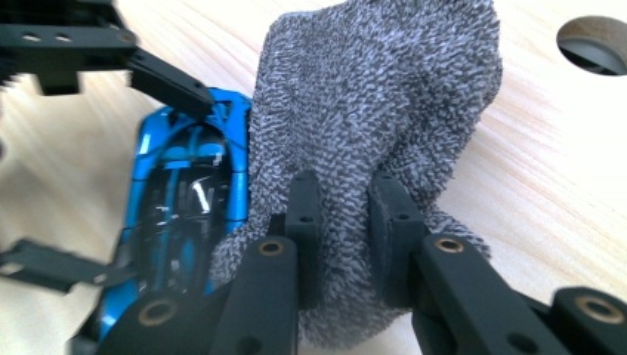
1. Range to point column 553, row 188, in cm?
16.2 cm.
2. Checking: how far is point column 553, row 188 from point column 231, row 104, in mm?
175 mm.
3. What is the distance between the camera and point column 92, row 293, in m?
0.165 m.
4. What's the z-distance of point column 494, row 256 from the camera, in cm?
15.1 cm.
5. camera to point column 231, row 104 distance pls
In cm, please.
18.0 cm.
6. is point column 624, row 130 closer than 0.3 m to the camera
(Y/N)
Y.
